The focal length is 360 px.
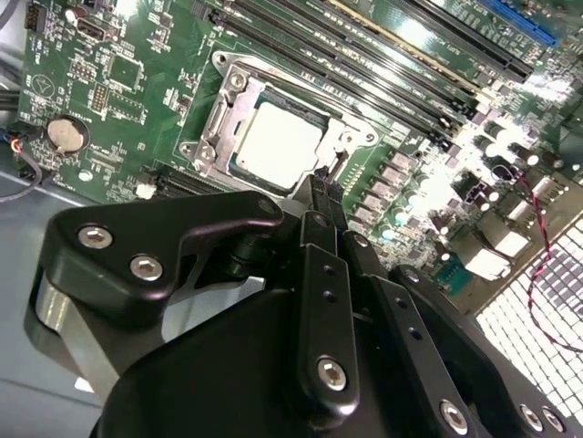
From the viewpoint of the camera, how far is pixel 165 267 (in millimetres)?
74

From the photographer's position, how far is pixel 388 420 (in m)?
0.07

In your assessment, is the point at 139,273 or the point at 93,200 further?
the point at 93,200

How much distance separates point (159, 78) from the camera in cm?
19.8

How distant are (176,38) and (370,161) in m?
0.13

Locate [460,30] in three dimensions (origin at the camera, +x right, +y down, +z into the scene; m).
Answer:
(0.086, -0.093, 0.179)

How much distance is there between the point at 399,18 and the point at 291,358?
178mm

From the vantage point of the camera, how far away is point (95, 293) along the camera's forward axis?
0.223ft

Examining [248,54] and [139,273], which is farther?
[248,54]

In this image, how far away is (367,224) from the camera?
0.797 feet

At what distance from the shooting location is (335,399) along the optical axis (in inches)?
2.40

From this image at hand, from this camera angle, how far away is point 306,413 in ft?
0.20

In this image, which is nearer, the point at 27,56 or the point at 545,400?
the point at 545,400

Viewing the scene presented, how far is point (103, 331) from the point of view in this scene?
67 millimetres

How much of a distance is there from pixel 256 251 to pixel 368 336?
42mm

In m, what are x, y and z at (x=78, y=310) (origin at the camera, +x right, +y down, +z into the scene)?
(-0.041, 0.018, 0.069)

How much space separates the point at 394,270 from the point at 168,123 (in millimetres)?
156
